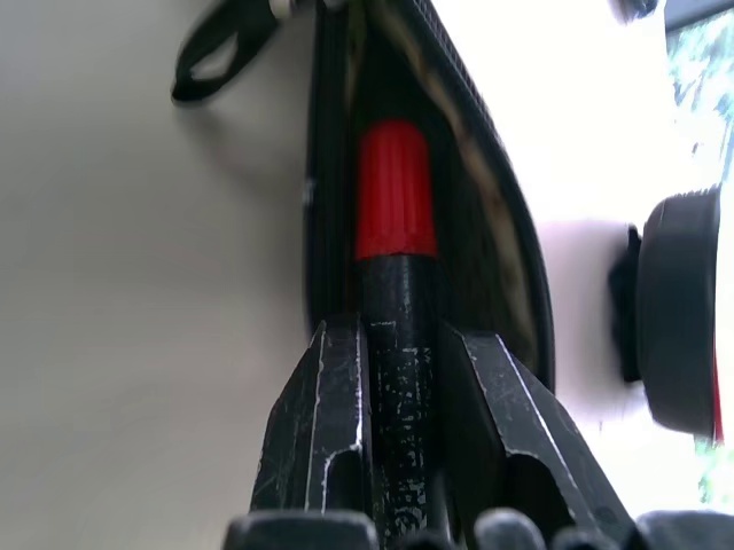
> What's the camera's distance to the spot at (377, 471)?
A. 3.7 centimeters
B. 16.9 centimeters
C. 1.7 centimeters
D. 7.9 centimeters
D
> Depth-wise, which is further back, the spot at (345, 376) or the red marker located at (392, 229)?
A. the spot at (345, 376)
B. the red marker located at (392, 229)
B
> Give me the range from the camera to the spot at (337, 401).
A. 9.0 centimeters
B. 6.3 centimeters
B
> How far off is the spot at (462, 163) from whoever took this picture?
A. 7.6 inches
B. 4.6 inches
B
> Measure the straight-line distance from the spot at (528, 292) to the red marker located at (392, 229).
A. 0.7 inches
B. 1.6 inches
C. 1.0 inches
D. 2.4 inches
B
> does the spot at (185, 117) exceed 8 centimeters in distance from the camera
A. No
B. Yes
B
